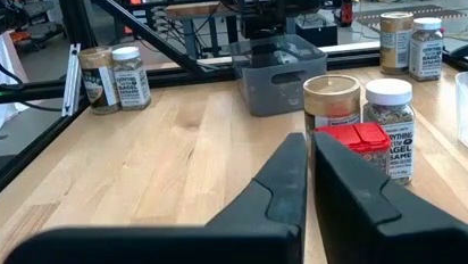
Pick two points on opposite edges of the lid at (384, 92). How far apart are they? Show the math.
True size ≈ 4.2 cm
Edge pixels: (366, 92), (411, 92)
Apparent size = 411 − 366 = 45 px
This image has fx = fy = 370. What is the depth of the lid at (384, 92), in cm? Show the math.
Distance = focal length × true size / apparent size = 370 × 4.2 / 45 = 34.5 cm
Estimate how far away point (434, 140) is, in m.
0.473
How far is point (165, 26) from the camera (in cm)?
213.1
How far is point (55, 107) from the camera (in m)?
0.736
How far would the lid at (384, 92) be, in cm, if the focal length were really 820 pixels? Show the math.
Distance = focal length × true size / apparent size = 820 × 4.2 / 45 = 76.5 cm
